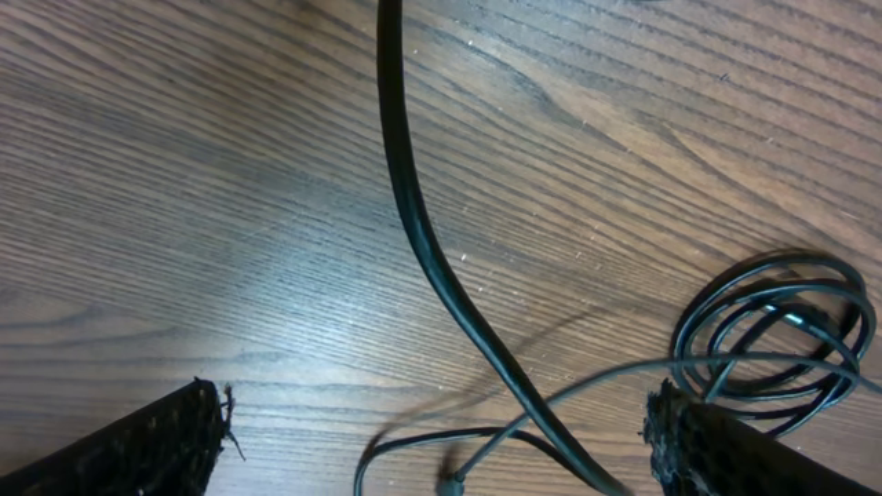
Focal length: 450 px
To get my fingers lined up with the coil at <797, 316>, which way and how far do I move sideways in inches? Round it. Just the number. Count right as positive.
7

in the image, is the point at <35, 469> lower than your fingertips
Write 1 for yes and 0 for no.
1

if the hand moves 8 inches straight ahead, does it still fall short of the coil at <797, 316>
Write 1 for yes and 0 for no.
0

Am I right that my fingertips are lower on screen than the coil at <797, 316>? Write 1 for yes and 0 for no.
1

